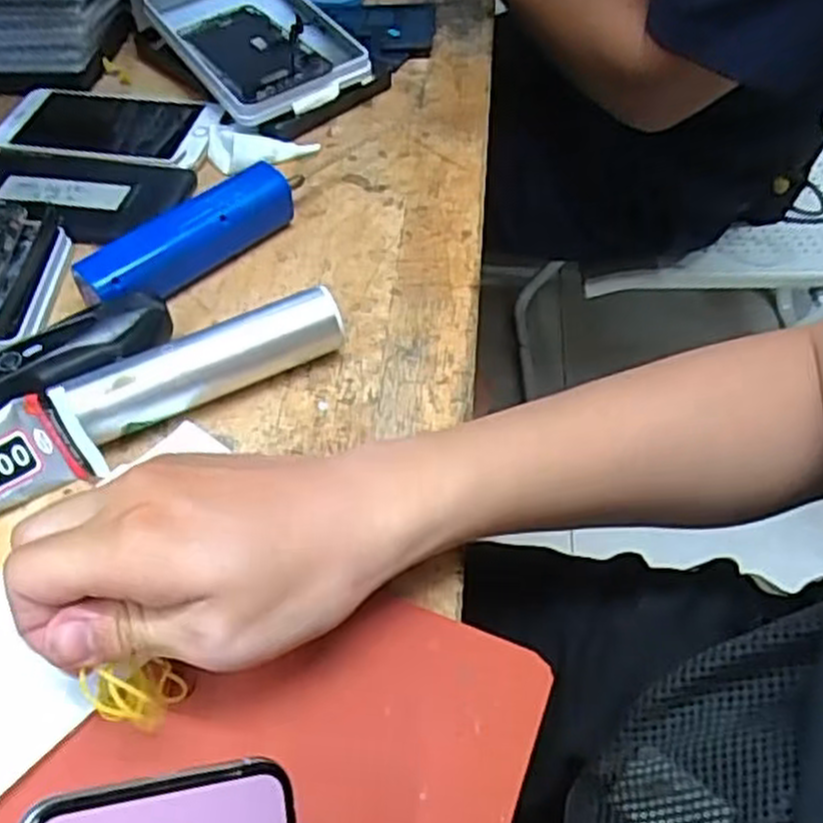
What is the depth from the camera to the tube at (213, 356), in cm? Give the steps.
Opposite edges: (74, 416), (340, 312)
Real size parallel to the image plane ≈ 14.1 cm
Size in pixels = √((340 - 74)² + (416 - 312)²) = 286 px
Focal length ≈ 800 px
Depth = focal length × real size / size in pixels = 800 × 14.1 / 286 = 39.4 cm
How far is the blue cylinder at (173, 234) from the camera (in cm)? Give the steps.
Opposite edges: (84, 300), (291, 186)
Real size parallel to the image plane ≈ 13.3 cm
Size in pixels = √((291 - 84)² + (300 - 186)²) = 236 px
Depth = focal length × real size / size in pixels = 800 × 13.3 / 236 = 45.1 cm
